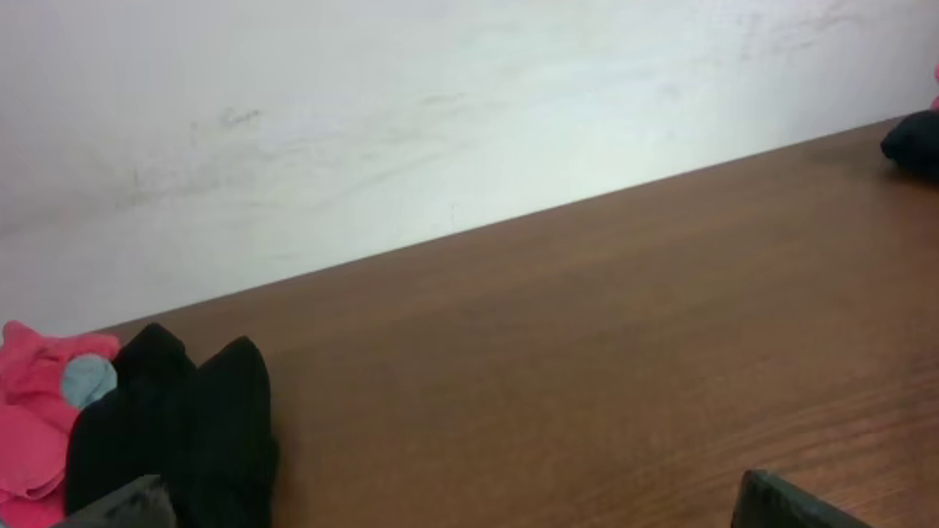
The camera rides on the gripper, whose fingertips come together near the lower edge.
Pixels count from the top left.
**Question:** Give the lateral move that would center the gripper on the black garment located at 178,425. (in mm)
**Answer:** left 169 millimeters

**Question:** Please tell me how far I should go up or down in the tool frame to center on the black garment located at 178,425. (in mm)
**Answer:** down 150 millimeters

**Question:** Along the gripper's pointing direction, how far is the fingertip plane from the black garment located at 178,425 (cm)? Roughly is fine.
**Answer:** approximately 21 centimeters

